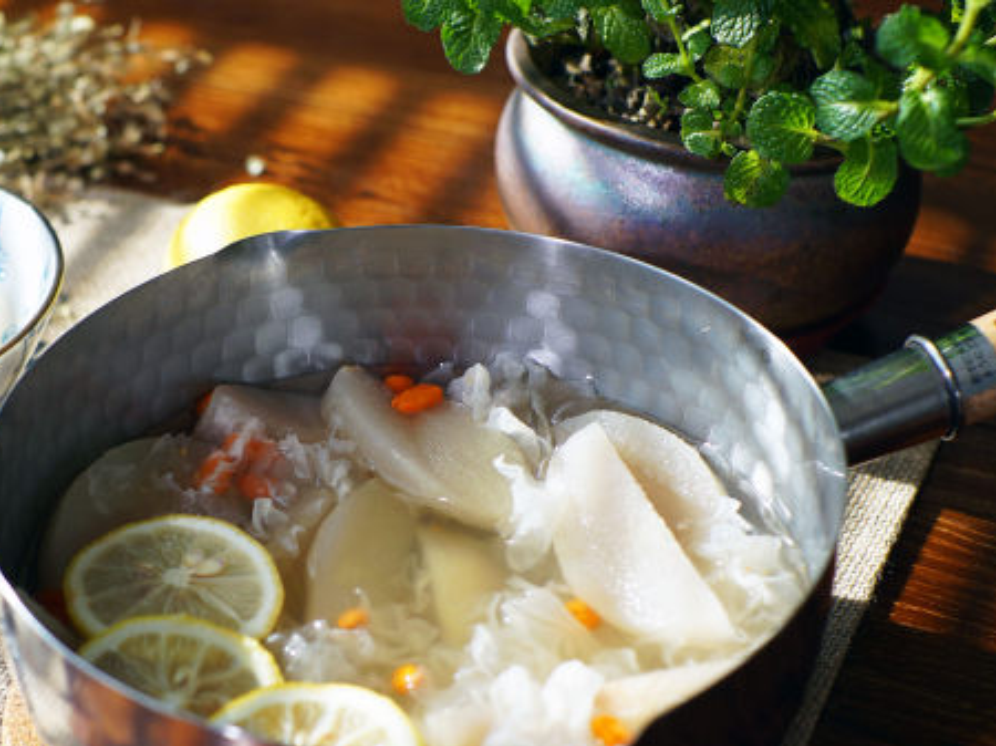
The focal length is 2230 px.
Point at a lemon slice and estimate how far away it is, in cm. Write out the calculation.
Position in the image: (175, 576)
Opposite edges: (67, 576), (279, 576)
Size in pixels = 279 - 67 = 212 px
Actual size ≈ 5.0 cm
Distance from the camera = focal length · actual size / size in pixels = 2230 · 5.0 / 212 = 52.6 cm
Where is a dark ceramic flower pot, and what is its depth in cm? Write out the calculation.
Position in the image: (696, 215)
Opposite edges: (501, 140), (882, 282)
Size in pixels = √((882 - 501)² + (282 - 140)²) = 407 px
Actual size ≈ 11.1 cm
Distance from the camera = focal length · actual size / size in pixels = 2230 · 11.1 / 407 = 60.8 cm
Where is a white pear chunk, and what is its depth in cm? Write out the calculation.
Position in the image: (627, 550)
Opposite edges: (558, 448), (689, 643)
Size in pixels = √((689 - 558)² + (643 - 448)²) = 235 px
Actual size ≈ 5.5 cm
Distance from the camera = focal length · actual size / size in pixels = 2230 · 5.5 / 235 = 52.2 cm
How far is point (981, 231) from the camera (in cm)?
71.2
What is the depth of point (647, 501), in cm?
53.0
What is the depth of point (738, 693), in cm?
44.7
